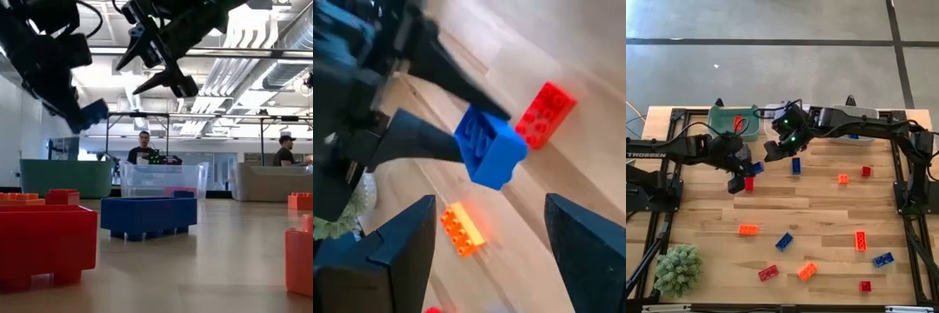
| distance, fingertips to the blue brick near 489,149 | 48 millimeters. |
